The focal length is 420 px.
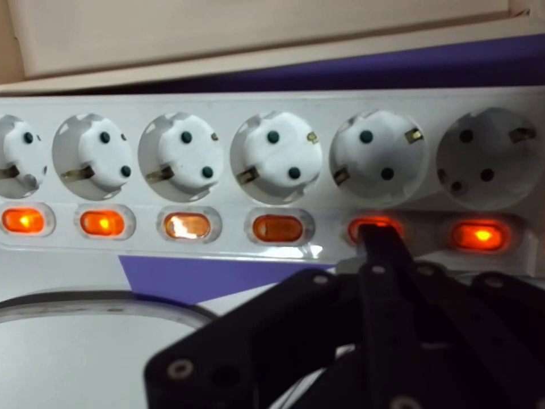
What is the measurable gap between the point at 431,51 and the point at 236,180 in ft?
0.342

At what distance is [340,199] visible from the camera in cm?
17.3

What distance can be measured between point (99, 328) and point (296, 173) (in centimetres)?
15.8

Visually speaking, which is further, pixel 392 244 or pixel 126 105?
pixel 126 105

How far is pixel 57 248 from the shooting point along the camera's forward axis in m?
0.213

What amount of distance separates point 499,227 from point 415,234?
0.107ft

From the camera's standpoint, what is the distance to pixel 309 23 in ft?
0.637

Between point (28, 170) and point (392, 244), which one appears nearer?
point (392, 244)

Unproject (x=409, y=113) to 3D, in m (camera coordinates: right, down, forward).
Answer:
(0.053, -0.035, 0.158)

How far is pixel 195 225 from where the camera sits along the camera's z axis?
191 millimetres

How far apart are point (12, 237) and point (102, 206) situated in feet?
0.176

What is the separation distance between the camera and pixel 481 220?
0.161 meters

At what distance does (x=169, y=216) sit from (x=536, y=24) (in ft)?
0.558

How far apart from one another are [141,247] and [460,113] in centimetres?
15.1

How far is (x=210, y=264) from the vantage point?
0.766ft

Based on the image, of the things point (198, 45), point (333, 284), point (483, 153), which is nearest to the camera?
point (333, 284)

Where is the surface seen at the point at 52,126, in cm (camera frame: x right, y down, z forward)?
(-9.8, -3.5, 19.4)

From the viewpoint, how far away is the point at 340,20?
0.191 m

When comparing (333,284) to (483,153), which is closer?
(333,284)

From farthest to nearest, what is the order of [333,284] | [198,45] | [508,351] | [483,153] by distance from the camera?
[198,45], [483,153], [333,284], [508,351]

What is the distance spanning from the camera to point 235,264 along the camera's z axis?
0.755 ft

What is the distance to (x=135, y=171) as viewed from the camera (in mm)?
190

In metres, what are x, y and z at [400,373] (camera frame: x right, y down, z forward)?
(0.024, 0.031, 0.075)
